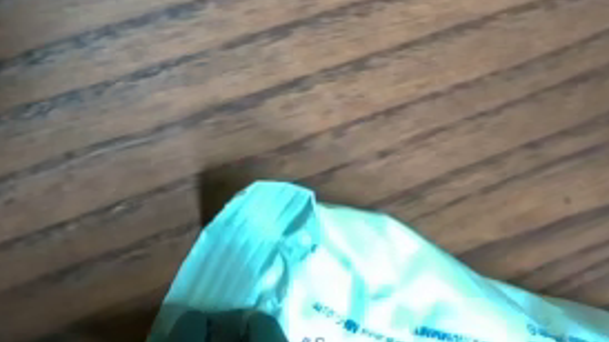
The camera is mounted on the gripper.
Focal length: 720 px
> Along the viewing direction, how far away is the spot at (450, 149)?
11.5 cm
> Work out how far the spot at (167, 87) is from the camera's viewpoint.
8.5 cm
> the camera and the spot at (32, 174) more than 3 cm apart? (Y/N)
Y
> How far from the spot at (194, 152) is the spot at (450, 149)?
4.3 cm
